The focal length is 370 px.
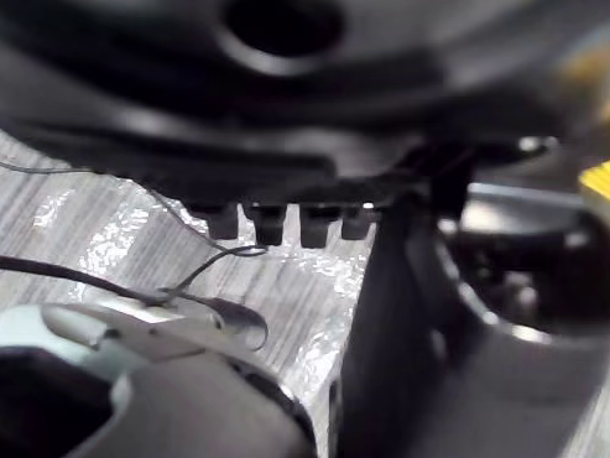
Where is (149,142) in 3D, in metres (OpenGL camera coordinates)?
(-0.022, 0.012, -0.053)

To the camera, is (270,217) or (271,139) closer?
(271,139)

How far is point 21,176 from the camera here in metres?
0.610

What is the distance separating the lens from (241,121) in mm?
50

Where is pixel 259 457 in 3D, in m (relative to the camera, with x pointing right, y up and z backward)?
(-0.009, -0.045, -0.070)

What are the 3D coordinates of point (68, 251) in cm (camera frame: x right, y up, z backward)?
(-38.8, -3.8, -59.9)

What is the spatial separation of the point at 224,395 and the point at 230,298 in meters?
0.535

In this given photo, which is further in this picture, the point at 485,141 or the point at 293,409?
the point at 293,409

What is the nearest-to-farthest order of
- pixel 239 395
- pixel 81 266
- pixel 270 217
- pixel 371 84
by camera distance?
pixel 371 84, pixel 239 395, pixel 270 217, pixel 81 266

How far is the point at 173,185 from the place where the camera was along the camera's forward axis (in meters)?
0.069

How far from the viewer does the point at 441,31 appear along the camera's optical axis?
42mm

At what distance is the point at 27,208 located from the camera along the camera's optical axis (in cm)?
60.3

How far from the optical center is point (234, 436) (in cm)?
7.0

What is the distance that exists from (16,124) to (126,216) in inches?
24.31

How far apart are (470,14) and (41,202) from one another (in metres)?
0.724

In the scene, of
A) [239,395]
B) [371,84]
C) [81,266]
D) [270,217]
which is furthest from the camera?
[81,266]

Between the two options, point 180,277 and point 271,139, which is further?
point 180,277

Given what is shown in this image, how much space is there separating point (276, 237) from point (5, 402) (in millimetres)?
96

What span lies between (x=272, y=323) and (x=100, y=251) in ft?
1.011

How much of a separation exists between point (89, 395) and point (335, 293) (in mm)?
562

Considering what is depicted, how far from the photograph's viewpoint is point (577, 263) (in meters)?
0.045

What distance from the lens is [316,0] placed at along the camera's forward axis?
0.041 m

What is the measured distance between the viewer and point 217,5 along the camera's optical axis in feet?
0.137
